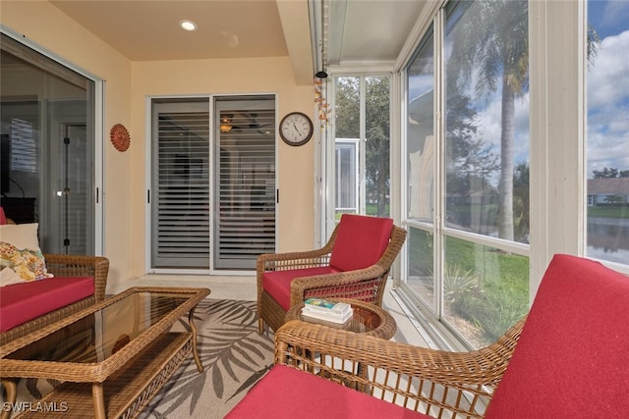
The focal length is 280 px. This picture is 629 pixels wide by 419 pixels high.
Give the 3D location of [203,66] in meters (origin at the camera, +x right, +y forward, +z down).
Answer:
(-1.41, 3.53, -1.83)

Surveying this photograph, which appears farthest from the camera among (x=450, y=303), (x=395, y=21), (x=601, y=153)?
(x=395, y=21)

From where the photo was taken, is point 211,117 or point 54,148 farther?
point 211,117

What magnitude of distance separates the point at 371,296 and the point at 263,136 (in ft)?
8.69

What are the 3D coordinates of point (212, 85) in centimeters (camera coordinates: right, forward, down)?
(-130, 354, -158)

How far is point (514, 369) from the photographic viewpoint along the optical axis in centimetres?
57

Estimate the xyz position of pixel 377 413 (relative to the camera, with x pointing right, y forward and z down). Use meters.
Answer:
(0.16, 0.72, 0.53)

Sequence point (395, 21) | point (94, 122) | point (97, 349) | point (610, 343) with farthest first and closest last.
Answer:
point (94, 122), point (395, 21), point (97, 349), point (610, 343)

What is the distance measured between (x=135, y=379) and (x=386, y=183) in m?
2.86

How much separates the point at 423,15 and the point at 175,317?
2.88 m

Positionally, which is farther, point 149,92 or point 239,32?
point 149,92

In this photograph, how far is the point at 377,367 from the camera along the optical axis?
2.67 feet

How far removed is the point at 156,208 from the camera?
370 cm

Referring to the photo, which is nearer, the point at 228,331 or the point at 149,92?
the point at 228,331

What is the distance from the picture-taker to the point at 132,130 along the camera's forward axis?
11.7ft

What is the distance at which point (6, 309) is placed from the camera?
1.37m

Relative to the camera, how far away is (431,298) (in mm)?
2371

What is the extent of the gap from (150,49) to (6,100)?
155 cm

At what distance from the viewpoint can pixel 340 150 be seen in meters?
3.35

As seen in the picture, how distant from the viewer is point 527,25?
125 cm

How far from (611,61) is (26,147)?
376cm

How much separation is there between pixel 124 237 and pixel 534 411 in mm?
4080

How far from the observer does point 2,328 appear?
1.35 metres
